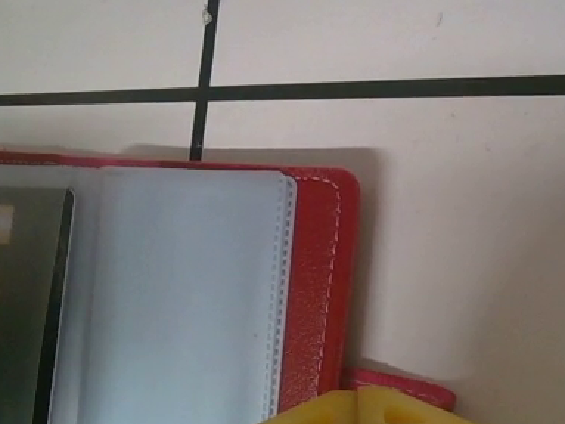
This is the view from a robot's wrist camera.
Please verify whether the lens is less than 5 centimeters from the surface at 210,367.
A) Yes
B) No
B)
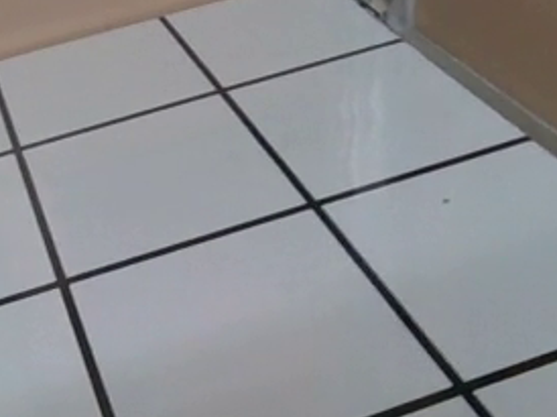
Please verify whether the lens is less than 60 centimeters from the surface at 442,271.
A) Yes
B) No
A)
